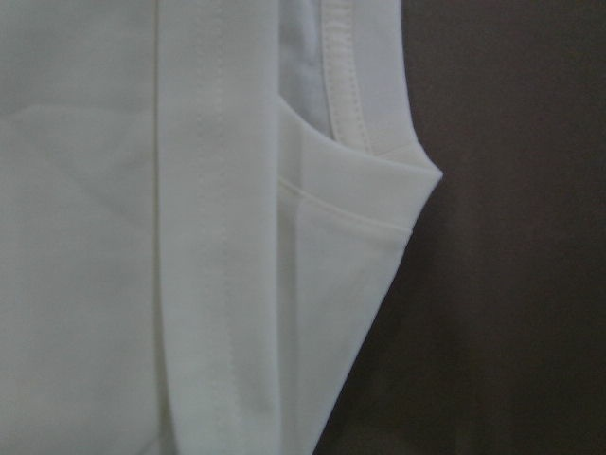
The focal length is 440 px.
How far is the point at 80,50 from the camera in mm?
132

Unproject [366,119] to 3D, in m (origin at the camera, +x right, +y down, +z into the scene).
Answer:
(0.021, -0.035, 0.146)

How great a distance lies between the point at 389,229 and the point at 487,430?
8.0 cm

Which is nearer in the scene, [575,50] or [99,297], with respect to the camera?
[99,297]

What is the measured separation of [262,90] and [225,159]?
0.083ft

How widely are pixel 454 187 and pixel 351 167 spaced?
3.8 cm

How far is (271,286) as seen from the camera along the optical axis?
0.138 m

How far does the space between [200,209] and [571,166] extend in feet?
0.438

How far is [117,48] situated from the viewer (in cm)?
13.4

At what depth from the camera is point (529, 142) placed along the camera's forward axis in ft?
0.518

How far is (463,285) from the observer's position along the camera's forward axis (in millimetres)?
153

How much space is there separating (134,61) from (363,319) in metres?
0.109

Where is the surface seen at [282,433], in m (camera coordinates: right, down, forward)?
(-0.007, 0.067, 0.142)

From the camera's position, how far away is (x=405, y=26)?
151 millimetres

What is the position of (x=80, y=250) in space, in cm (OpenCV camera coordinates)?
(-6.8, 0.7, 13.2)

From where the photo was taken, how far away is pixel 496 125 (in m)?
0.156

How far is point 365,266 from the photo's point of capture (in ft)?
0.473

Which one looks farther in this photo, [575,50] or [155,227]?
[575,50]

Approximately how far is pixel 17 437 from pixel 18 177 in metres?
0.077

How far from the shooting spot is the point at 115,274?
134 mm
